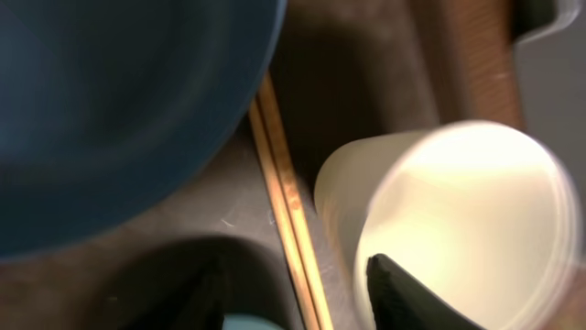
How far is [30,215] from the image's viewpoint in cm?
9.9

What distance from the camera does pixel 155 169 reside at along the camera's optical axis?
0.107 m

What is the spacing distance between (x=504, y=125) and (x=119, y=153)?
8.72 inches

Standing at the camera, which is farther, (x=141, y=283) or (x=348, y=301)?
(x=348, y=301)

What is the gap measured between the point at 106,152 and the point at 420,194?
0.480 feet

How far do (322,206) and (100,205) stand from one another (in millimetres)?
89

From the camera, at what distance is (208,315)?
7.8 centimetres

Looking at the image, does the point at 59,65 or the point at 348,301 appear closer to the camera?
the point at 59,65

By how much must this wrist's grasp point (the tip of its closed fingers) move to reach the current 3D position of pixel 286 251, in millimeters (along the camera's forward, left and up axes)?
(67, 4, -13)

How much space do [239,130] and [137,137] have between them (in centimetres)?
4.5

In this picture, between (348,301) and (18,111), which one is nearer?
(18,111)

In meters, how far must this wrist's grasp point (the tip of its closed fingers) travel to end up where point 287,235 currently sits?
0.066

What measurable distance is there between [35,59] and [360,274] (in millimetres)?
151

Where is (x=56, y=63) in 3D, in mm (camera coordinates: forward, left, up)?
(124, 101, 43)

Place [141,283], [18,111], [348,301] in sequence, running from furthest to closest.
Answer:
[348,301], [141,283], [18,111]

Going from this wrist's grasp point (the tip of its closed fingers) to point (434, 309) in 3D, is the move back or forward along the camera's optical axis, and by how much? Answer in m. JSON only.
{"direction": "back", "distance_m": 0.037}

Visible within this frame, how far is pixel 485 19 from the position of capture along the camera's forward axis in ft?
0.579

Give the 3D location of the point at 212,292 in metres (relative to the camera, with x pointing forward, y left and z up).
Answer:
(0.080, 0.022, -0.034)

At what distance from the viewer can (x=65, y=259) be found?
13.5 cm

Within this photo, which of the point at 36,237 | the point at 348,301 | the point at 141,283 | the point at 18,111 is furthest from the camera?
the point at 348,301

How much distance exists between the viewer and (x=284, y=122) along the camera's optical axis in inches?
6.00

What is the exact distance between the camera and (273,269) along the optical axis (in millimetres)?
162

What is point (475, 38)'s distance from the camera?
17.7 centimetres

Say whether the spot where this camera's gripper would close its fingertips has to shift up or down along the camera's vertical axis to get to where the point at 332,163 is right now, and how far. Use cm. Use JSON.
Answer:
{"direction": "up", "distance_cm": 3.5}

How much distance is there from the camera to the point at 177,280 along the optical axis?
0.150 m

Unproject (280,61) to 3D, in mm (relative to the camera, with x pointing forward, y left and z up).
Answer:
(148, 7, 52)

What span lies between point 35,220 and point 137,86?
0.214 ft
